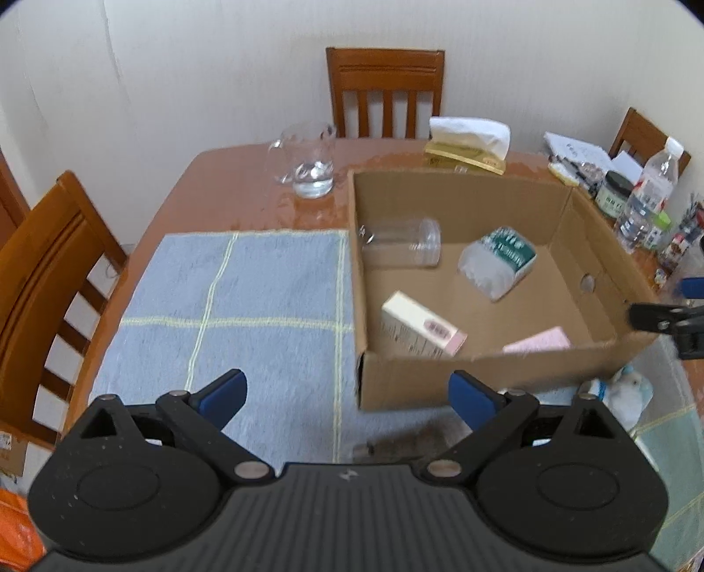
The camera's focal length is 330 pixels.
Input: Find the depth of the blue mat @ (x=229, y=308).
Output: ~33.9 centimeters
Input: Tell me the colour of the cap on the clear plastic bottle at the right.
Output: The cap is white.
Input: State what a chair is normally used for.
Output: Sitting on
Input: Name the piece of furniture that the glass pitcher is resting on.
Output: The table
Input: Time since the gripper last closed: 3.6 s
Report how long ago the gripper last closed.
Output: 3.6 s
